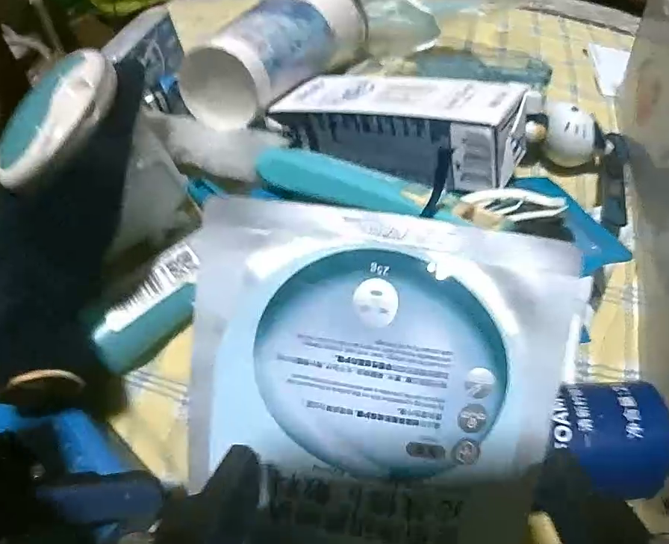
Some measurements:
(1) Between the flat silver-and-teal face-mask sachet at pixel (382,347) and point (561,492), what's closest to the camera?
Solution: Point (561,492)
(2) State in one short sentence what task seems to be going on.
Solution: A gripper seems to be picking up or placing a flat packet on a cluttered table.
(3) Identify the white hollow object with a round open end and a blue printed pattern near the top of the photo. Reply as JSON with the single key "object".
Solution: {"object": "cardboard tube"}
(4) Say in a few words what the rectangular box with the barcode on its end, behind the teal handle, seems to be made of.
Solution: Thin printed cardboard
(5) What's the camera's distance to the yellow checked tabletop at pixel (591,56) (cm)? Round it.
Solution: 33 cm
